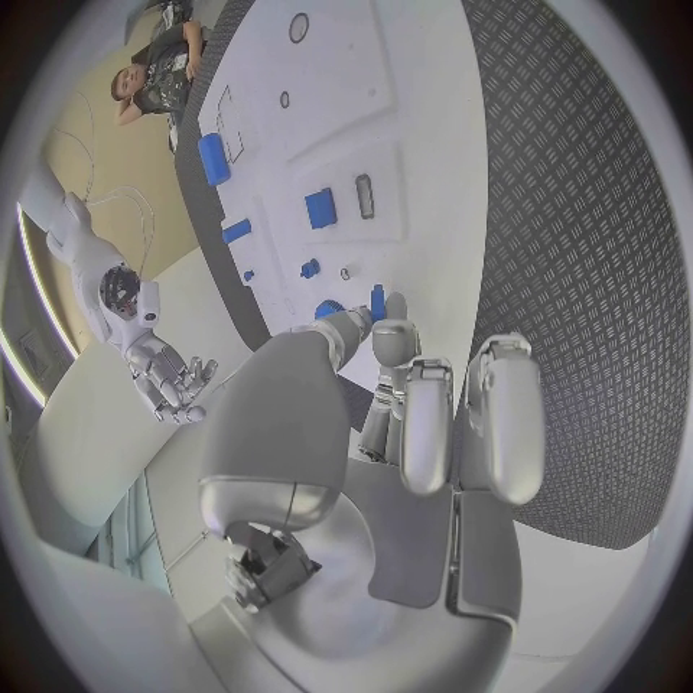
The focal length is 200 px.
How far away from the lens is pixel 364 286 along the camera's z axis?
0.541 feet

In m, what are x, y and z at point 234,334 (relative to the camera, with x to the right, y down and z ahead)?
(-0.963, -0.106, 1.469)

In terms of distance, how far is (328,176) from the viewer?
123mm

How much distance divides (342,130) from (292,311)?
0.687ft

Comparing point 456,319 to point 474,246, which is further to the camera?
point 456,319

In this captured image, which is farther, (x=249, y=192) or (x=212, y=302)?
(x=212, y=302)

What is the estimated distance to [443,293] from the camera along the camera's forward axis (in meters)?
0.122

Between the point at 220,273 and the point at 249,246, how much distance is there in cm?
28.9

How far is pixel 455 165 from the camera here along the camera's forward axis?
0.253 feet

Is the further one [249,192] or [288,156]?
[249,192]

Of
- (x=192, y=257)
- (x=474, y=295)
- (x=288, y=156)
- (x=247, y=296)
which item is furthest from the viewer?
(x=192, y=257)

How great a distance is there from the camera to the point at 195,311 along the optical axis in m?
1.167

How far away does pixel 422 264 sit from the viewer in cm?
12.1

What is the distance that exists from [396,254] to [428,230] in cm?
2.8

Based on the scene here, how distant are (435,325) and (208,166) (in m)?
0.315

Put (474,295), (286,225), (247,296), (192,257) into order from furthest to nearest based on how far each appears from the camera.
(192,257)
(247,296)
(286,225)
(474,295)

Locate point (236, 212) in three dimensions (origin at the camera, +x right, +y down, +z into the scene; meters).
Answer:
(-0.159, -0.154, 0.221)

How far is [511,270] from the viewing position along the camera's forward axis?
0.295ft

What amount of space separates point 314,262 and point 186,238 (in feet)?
4.893

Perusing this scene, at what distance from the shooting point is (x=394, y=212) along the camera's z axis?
0.111 metres

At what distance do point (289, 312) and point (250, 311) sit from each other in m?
0.191

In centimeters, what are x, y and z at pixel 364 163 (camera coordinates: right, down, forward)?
(0.9, -9.5, 10.3)

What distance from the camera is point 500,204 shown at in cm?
7.7
